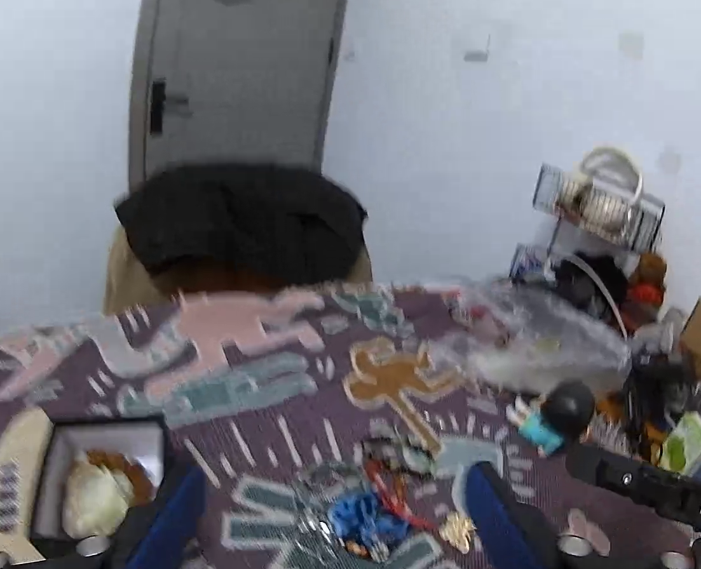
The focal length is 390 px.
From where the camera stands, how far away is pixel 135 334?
1.425ft

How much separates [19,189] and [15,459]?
145.5cm

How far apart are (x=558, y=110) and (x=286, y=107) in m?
1.185

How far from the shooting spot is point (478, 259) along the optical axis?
112.5cm

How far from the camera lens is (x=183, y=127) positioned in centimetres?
143.7

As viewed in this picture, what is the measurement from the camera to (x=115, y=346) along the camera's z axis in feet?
1.365

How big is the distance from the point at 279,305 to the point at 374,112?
118.3cm

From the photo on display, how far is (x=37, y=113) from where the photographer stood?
1.051 m

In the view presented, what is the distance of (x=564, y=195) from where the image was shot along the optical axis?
2.443 feet

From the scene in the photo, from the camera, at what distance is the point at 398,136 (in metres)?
1.364

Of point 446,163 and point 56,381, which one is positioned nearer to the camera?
point 56,381

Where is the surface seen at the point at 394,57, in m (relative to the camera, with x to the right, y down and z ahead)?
(0.174, -0.876, 1.307)

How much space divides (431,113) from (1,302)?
1895 mm

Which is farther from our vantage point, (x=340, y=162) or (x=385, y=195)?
(x=340, y=162)

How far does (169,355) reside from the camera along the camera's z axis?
427 mm

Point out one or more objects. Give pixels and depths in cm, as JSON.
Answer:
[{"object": "black jacket", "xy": [239, 229], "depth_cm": 70.4}, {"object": "open black box", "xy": [96, 474], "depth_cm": 23.1}]

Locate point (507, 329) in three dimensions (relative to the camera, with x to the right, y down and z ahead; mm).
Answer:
(213, 54, 500)

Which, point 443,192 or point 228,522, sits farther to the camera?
point 443,192
